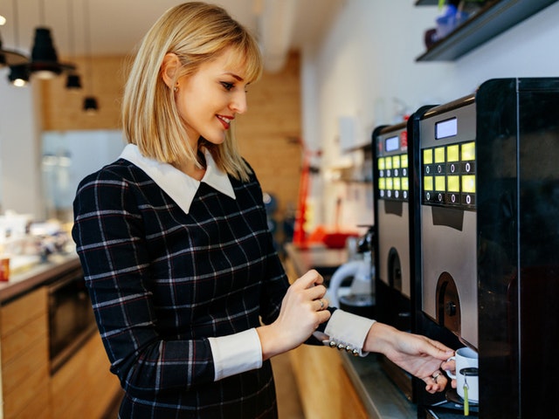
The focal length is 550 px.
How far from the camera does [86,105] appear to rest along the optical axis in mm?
5676

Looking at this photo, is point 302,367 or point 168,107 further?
point 302,367

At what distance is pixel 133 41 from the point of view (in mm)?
6770

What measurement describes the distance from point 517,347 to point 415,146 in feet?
1.32

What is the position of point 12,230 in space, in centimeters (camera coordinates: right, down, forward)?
(-143, 11, 296)

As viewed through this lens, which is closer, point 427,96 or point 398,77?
point 427,96

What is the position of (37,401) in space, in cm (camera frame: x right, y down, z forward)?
(-110, 88, 252)

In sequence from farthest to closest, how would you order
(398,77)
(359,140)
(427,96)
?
(359,140) → (398,77) → (427,96)

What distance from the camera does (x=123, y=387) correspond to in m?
1.01

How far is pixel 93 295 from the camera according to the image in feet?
3.20

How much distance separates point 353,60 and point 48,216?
4.93 metres

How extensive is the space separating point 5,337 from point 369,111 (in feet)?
8.98

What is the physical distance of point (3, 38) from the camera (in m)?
6.32

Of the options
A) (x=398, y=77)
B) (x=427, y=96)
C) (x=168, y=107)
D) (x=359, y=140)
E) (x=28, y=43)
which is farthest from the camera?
(x=28, y=43)

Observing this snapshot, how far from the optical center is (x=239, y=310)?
118 cm

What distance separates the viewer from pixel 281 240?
292 inches

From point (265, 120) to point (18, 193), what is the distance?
11.1 ft

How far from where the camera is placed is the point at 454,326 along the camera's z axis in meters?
0.93

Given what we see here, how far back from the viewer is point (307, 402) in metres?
2.86

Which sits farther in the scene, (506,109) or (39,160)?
(39,160)

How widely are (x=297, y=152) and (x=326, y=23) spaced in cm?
209

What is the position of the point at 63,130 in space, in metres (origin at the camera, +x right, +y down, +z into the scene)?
(-2.92, -1.07, 7.46)

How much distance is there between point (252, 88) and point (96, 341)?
15.5 feet
